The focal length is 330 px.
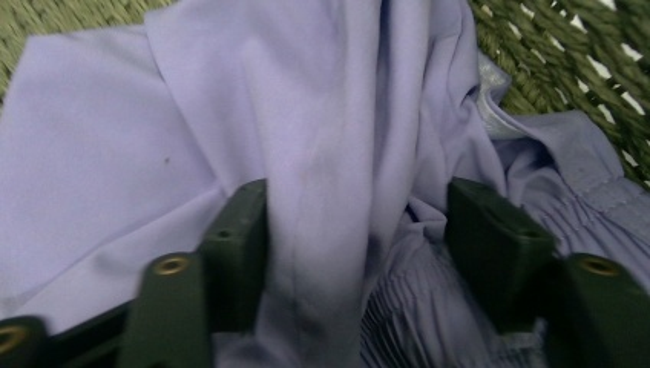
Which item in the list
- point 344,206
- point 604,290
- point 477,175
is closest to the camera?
point 604,290

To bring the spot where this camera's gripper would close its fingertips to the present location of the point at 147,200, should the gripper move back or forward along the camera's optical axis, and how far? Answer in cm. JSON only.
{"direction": "forward", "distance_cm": 2.2}

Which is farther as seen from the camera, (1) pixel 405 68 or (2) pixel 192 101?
(2) pixel 192 101

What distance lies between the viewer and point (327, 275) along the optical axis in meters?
0.088

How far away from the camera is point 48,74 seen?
0.147 meters

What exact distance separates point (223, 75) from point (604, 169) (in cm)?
13.4

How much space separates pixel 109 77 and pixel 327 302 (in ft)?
0.445

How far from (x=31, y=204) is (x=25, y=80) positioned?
0.058 metres

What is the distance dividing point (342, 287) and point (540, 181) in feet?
0.256

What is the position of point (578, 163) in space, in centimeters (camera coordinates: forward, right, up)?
(10.5, 8.1, 0.7)

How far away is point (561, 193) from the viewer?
4.22 inches

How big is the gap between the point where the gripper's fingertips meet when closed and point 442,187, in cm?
3.2

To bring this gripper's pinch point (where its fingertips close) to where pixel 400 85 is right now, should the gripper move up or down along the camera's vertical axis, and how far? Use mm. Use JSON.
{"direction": "up", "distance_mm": 36}

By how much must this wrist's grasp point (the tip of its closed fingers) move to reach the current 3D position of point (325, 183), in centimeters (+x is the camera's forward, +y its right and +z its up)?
(-2.5, -0.9, 0.8)

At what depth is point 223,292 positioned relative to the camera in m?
0.074

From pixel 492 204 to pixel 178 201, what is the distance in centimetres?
11.3

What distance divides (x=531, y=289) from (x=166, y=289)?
0.077 metres

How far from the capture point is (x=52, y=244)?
0.131 metres

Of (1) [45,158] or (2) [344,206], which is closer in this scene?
(2) [344,206]

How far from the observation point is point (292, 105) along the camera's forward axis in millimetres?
108

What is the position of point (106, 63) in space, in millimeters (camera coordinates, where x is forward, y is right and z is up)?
(147, -97, 54)

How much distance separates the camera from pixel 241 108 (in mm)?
124

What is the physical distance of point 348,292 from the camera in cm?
8.8

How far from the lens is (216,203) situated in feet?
0.413

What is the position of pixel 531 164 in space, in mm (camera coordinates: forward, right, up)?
(116, 72, 7)

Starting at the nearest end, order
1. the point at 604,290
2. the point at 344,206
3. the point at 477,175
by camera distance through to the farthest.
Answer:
the point at 604,290 → the point at 344,206 → the point at 477,175
